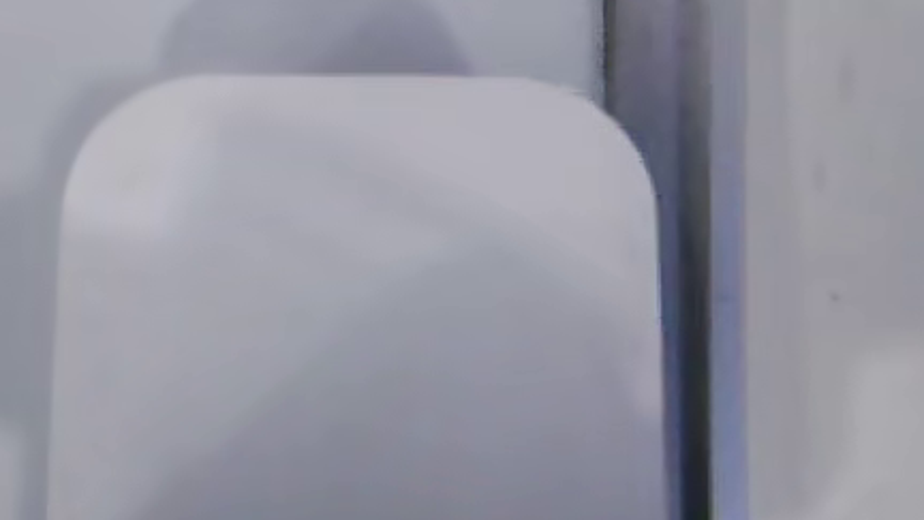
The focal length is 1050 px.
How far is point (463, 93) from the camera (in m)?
0.107
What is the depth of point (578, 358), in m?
0.105
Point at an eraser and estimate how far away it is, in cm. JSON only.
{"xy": [358, 414], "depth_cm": 10.3}
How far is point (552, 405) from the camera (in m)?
0.104
